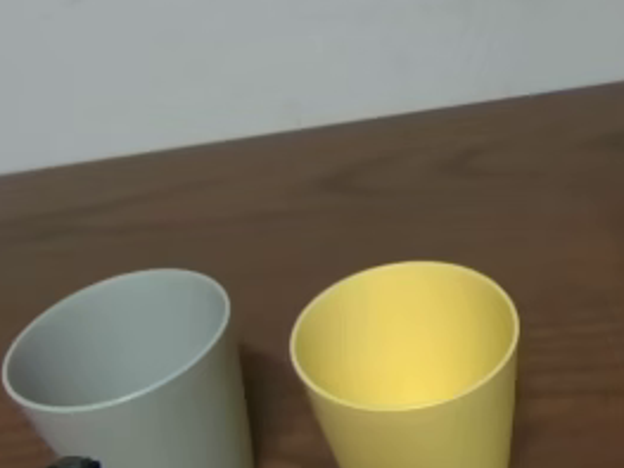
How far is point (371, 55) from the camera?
1.864ft

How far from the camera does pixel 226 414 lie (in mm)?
294

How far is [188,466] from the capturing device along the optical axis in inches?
11.27

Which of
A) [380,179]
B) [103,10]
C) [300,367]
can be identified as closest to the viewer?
[300,367]

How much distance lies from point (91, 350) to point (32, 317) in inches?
6.33

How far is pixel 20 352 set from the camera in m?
0.293

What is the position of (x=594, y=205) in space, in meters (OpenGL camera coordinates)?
(0.169, 0.017, -0.442)

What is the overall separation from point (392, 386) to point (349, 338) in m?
0.033

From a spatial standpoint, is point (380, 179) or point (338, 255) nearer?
point (338, 255)

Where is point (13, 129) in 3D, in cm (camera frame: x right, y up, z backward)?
(-21.5, 7.7, -61.6)

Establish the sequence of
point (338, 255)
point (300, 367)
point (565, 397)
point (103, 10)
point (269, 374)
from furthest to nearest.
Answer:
point (103, 10), point (338, 255), point (269, 374), point (565, 397), point (300, 367)

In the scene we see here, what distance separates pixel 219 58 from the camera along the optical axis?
1.890ft

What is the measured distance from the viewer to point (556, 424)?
313 mm

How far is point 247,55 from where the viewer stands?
0.575 meters

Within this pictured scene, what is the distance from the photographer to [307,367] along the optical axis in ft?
0.853

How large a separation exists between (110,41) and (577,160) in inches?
13.26

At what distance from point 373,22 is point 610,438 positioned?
0.356m

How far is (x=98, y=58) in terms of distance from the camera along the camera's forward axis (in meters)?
0.582

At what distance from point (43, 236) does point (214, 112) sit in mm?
148

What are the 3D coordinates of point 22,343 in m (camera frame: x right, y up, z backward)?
(-0.100, -0.038, -0.296)

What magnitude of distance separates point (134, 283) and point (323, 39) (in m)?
0.304

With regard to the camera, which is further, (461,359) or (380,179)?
(380,179)

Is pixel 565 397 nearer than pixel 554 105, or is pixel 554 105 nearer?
pixel 565 397
